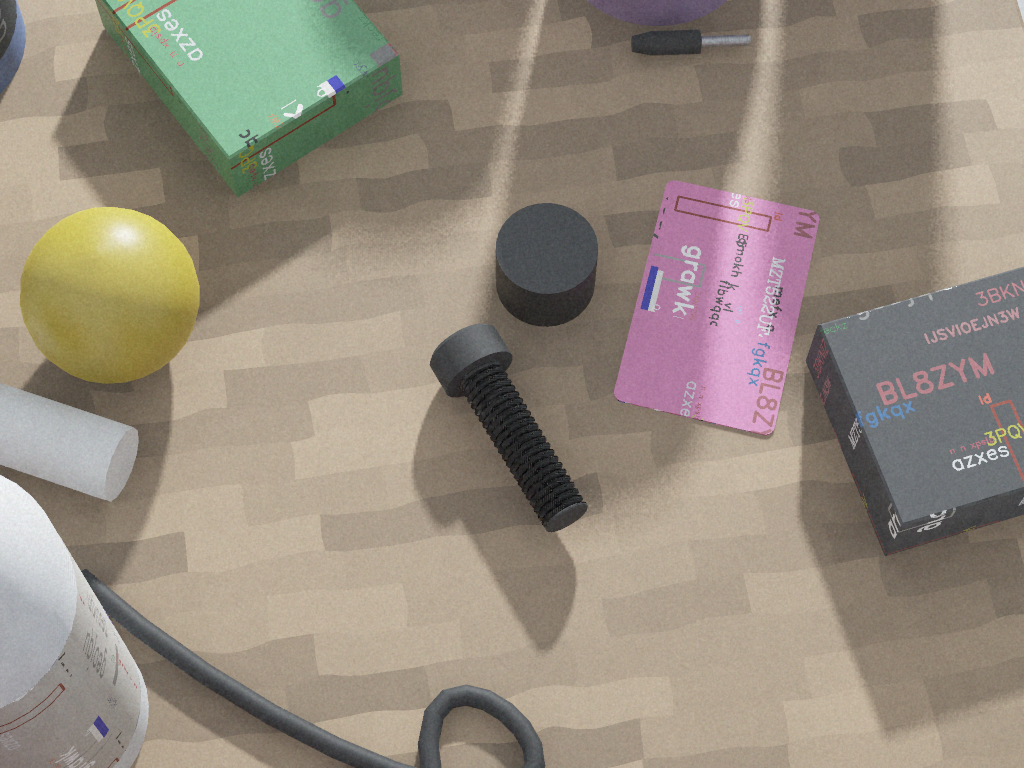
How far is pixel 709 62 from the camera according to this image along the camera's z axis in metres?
0.710

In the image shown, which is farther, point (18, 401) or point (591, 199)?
point (591, 199)

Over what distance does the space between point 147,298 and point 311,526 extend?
0.090 m

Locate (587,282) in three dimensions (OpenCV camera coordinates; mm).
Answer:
(25, -33, 651)

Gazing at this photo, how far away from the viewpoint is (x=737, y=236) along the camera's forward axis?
68.1 cm

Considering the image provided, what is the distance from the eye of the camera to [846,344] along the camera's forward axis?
2.076 ft

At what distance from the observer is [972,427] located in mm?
622

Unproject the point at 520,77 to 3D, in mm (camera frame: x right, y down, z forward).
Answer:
(3, -109, 707)

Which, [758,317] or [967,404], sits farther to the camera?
[758,317]

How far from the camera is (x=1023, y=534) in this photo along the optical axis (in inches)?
25.14

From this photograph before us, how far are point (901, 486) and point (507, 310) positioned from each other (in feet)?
0.476

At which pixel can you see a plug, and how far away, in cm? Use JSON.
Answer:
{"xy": [682, 42], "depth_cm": 70.4}

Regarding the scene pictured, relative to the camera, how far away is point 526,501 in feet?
2.106

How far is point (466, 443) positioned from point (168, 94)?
16.1cm

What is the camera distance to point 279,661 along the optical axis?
620 millimetres

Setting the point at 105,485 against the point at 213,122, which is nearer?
the point at 105,485

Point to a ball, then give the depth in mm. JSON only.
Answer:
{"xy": [109, 295], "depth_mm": 611}

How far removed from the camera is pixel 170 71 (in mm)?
675

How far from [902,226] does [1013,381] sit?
81 mm
